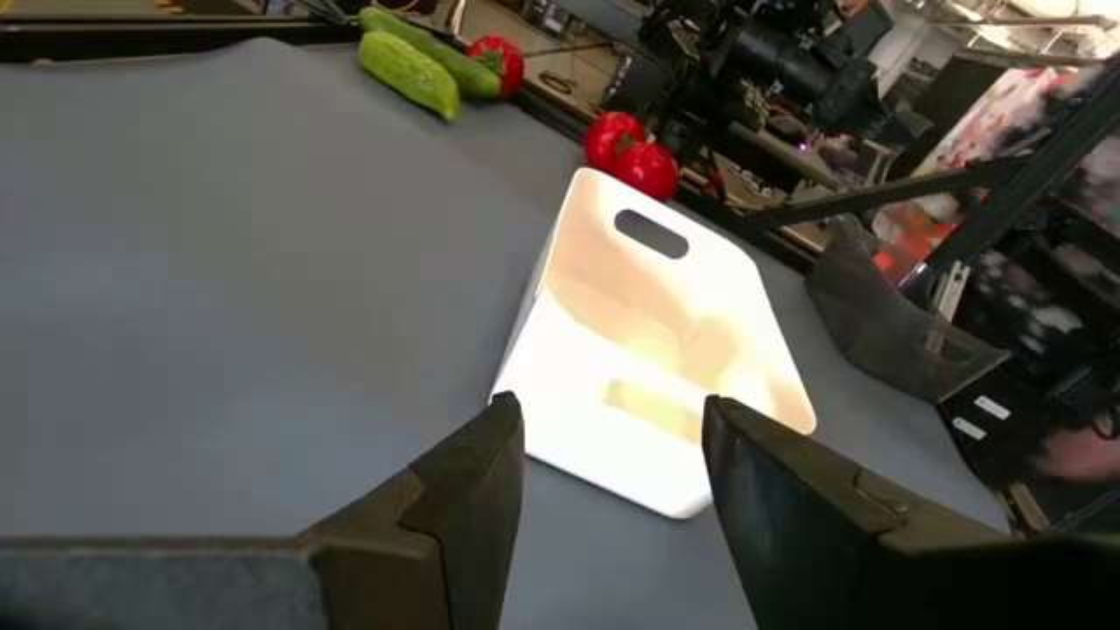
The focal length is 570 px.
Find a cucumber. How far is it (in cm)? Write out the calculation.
Location: (394, 62)
Edge pixels: (362, 40), (459, 105)
Span in pixels = sqrt((459 - 362)^2 + (105 - 40)^2) = 117 px
Actual span: about 11.4 cm
Distance = focal length * actual span / span in pixels = 570 * 11.4 / 117 = 55.5 cm
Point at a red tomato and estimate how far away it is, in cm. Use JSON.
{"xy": [499, 55], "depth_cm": 67.0}
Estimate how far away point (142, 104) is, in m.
0.344
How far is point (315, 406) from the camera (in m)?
0.233
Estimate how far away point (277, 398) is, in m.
0.227
